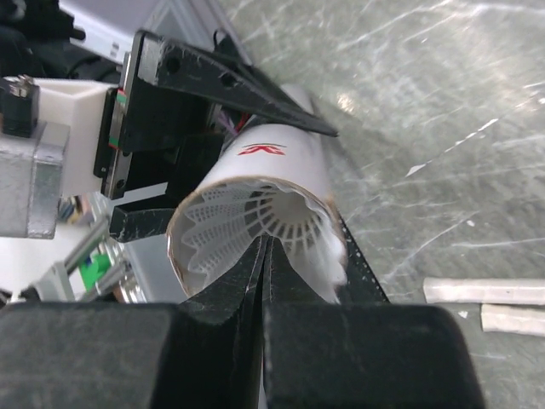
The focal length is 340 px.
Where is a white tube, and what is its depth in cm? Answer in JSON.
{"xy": [526, 291], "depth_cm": 33.4}
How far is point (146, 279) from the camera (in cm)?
74.1
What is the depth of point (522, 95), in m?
0.343
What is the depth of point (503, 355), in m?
0.366
